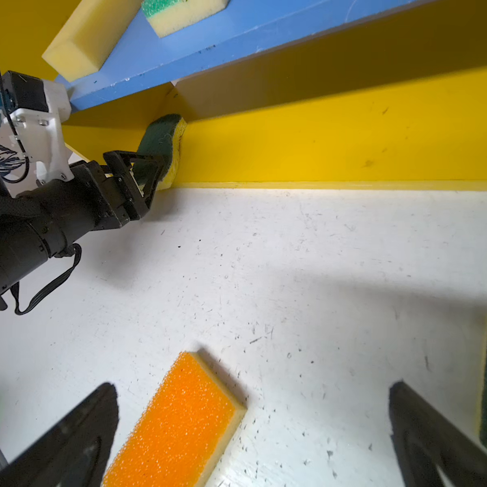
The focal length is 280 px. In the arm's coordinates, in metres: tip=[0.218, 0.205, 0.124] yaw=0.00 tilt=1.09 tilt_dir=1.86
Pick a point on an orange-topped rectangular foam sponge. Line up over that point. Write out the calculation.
Orange-topped rectangular foam sponge: at (188, 423)
Where the gripper would land: (332, 406)
Offset right in the image ≈ -0.105 m
Offset up in the image ≈ -0.009 m
Image right, in the arm's axes = (cos(yaw), sin(yaw)) = (cos(0.00), sin(0.00)) = (1.000, 0.000)
Image up, in the arm's axes = (-sin(yaw), cos(yaw)) = (0.000, 1.000)
Move = offset right × image right + offset up × image up = -0.105 × (1.000, 0.000) + (-0.009) × (0.000, 1.000) = (-0.105, -0.009) m
Target = tip + move = (0.218, 0.205) + (-0.105, -0.009) = (0.113, 0.196) m
Distance to move = √((-0.105)² + (-0.009)²) = 0.105 m
Lined up already (within 0.02 m)? 0.105 ≥ 0.02, so no
